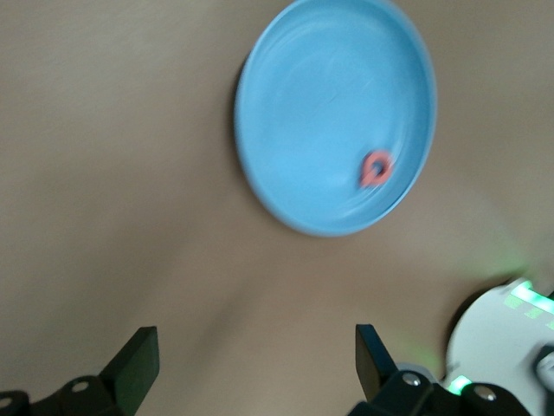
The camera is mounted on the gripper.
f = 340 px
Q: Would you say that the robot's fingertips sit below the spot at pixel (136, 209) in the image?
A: yes
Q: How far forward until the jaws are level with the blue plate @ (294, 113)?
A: around 13.5 cm
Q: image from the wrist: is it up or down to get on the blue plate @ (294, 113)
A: up
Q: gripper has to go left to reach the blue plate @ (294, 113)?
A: no
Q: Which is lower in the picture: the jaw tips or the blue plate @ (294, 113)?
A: the jaw tips
